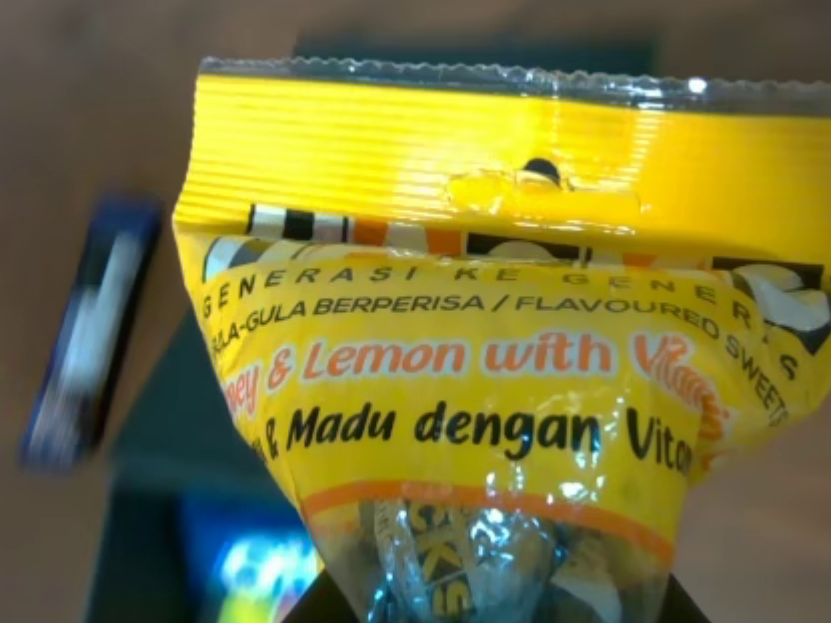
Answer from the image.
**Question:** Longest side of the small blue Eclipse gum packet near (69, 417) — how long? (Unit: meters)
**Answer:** 0.15 meters

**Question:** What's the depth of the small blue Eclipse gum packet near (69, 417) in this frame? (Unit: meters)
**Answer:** 0.33 meters

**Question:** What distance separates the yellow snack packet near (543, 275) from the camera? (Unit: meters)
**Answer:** 0.09 meters

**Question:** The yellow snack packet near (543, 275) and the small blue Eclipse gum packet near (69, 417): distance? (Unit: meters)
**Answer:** 0.33 meters

